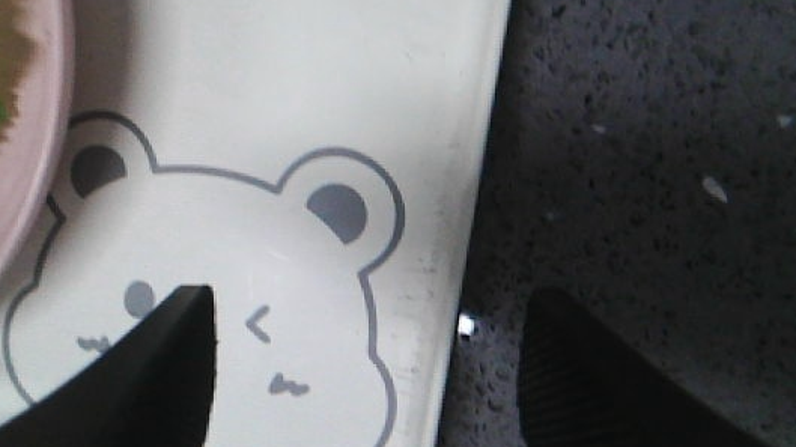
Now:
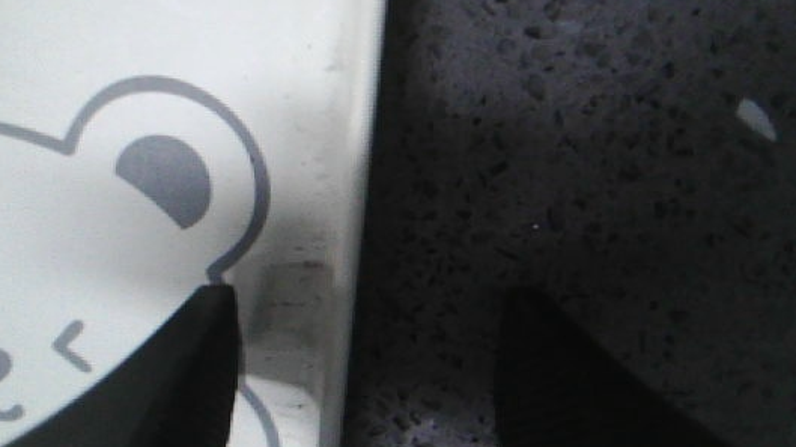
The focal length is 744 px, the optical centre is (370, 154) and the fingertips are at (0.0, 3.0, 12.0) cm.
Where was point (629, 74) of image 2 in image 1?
[636, 158]
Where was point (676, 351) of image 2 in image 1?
[669, 340]
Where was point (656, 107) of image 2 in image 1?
[652, 179]
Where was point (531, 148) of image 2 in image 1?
[574, 202]
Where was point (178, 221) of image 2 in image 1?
[341, 240]
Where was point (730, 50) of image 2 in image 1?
[696, 146]
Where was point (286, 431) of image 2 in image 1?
[401, 388]
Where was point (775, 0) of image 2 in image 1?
[722, 119]
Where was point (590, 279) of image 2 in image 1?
[612, 289]
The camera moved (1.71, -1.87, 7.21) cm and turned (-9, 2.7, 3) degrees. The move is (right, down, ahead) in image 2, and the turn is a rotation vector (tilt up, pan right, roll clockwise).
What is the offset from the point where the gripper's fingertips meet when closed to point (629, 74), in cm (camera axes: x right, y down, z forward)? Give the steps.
In image 1: (636, 158)
Lens distortion: small
Corrected for the turn = (636, 158) rotated by (9, -2.7, -3) degrees = (597, 28)
Disparity in y = 28 - 74 = -46 px
Pixels from centre = 28 - 154 = -126 px
Depth = (focal length * move down - pixels from centre * move ahead) / disparity = (744 * (-1.87) - (-126) * 7.21) / (-46) = (-1391.28 - (-908.46)) / (-46) = -482.82 / (-46) = 10.5 cm
Right of the camera = (x - centre x) * depth / focal length = (629 - 370) * 10.5 / 744 = 3.7 cm
Down from the camera = (y - centre y) * depth / focal length = (74 - 154) * 10.5 / 744 = -1.1 cm
Offset = (right, down, depth) - fingertips = (3.7, -1.1, 10.5) - (0.0, 3.0, 12.0) = (3.7, -4.1, -1.5) cm
Between the fingers? no
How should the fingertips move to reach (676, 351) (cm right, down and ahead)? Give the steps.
In image 1: (669, 340)
Lens distortion: small
Corrected for the turn = (669, 340) rotated by (9, -2.7, -3) degrees = (628, 203)
Disparity in y = 203 - 351 = -148 px
Pixels from centre = 203 - 154 = 49 px
Depth = (focal length * move down - pixels from centre * move ahead) / disparity = (744 * (-1.87) - 49 * 7.21) / (-148) = (-1391.28 - 353.29) / (-148) = -1744.57 / (-148) = 11.8 cm
Right of the camera = (x - centre x) * depth / focal length = (676 - 370) * 11.8 / 744 = 4.9 cm
Down from the camera = (y - centre y) * depth / focal length = (351 - 154) * 11.8 / 744 = 3.1 cm
Offset = (right, down, depth) - fingertips = (4.9, 3.1, 11.8) - (0.0, 3.0, 12.0) = (4.9, 0.1, -0.2) cm
Between the fingers? maybe
